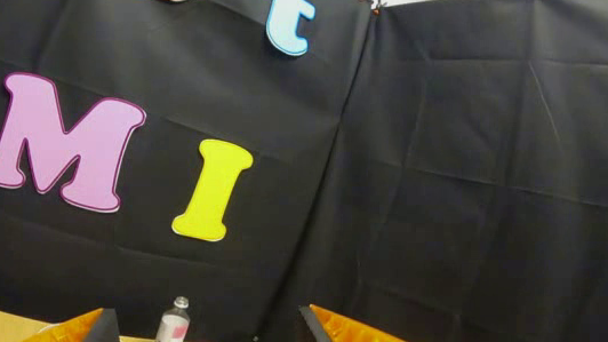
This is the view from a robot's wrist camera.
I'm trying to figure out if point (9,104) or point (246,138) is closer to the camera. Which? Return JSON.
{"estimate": "point (9,104)"}
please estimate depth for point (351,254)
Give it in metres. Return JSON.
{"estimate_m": 1.046}
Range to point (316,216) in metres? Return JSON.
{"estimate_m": 1.143}
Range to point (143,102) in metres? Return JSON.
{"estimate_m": 0.830}
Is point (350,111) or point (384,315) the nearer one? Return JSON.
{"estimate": "point (384,315)"}
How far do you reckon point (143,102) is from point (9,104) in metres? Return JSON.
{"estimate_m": 0.339}
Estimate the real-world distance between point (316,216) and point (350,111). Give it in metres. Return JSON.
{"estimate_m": 0.425}
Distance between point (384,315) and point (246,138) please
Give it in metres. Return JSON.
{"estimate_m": 0.675}
